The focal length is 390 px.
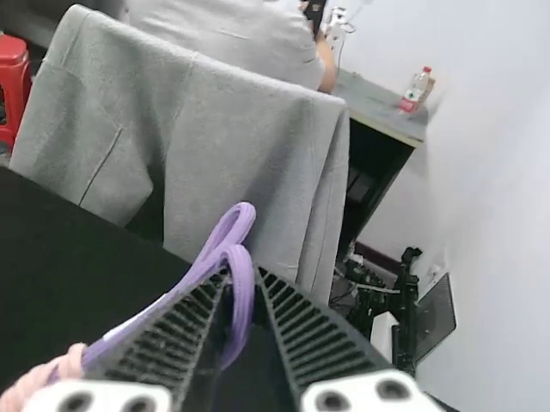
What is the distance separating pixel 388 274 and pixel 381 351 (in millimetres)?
633

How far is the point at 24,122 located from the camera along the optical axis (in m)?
0.634

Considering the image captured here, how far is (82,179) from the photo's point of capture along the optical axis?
67.5 centimetres

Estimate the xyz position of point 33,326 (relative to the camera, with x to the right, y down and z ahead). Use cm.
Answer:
(-24.8, 13.1, 41.1)

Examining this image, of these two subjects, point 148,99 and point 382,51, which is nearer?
point 148,99

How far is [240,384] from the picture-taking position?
433mm

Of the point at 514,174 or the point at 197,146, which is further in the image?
the point at 514,174

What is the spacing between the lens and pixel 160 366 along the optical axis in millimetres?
88

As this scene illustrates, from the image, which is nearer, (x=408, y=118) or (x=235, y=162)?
(x=235, y=162)

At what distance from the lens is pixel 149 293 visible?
0.488m

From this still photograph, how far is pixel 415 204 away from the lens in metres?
1.844

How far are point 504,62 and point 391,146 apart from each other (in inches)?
21.05

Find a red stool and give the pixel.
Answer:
[10, 77]

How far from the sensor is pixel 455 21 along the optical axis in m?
1.628

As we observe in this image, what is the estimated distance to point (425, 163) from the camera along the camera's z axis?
5.752ft

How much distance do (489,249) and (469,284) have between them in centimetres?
12.3

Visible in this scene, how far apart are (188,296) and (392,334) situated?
142.7cm

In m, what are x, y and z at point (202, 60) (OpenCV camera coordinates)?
(-0.098, -0.208, 0.572)
